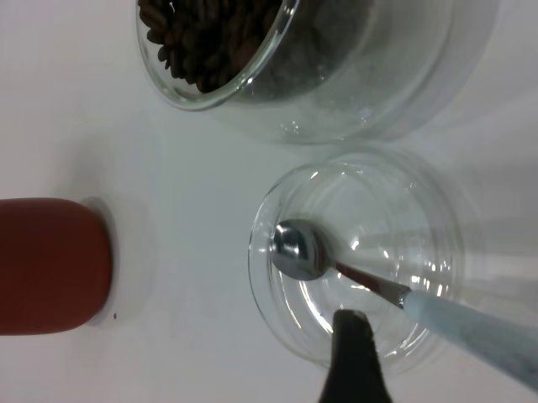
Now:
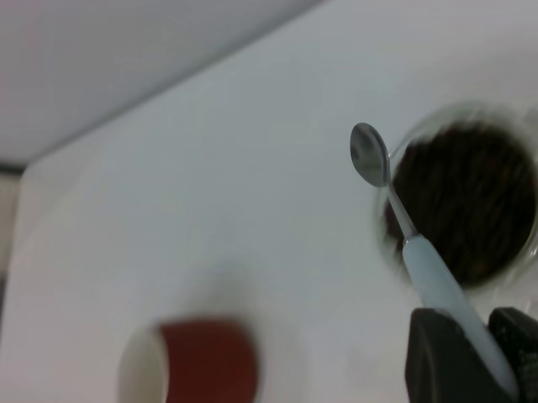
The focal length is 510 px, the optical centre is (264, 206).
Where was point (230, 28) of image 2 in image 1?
out of view
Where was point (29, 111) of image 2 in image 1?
out of view
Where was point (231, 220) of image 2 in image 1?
[89, 85]
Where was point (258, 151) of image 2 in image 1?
out of view
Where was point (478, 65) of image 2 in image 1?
out of view
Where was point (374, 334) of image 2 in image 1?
[213, 203]
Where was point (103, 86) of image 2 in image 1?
out of view
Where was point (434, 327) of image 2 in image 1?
on the gripper
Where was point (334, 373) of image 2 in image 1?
[176, 254]
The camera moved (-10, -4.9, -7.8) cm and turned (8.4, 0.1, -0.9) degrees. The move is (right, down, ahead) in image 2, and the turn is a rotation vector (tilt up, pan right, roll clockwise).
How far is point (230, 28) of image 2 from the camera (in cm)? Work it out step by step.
In image 1: out of view, so can't triangulate
Depth by eye: about 49.7 cm
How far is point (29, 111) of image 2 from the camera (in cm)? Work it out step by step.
In image 1: out of view, so can't triangulate
Depth by eye: about 67.6 cm
